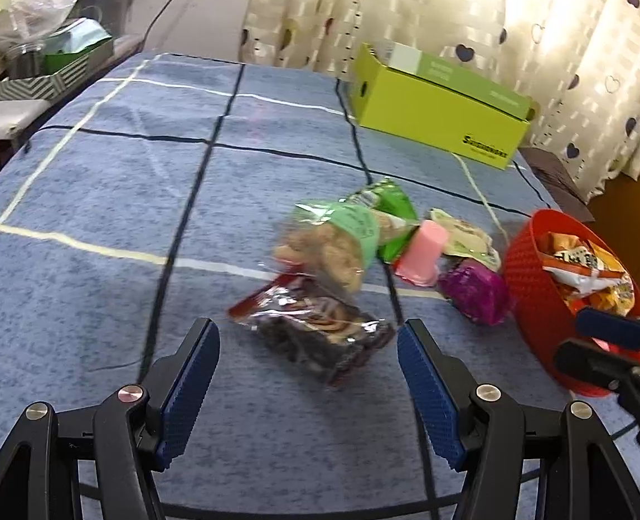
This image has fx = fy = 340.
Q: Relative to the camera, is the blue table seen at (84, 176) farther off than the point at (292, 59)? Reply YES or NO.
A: NO.
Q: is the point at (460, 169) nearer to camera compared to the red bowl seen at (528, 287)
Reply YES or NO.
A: NO.
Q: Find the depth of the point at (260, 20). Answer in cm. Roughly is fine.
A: Roughly 59 centimetres.
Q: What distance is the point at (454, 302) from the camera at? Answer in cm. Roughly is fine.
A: Roughly 26 centimetres.
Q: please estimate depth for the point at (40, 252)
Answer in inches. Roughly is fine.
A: Roughly 7 inches.
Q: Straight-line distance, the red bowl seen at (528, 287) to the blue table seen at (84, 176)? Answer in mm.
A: Roughly 403 millimetres.
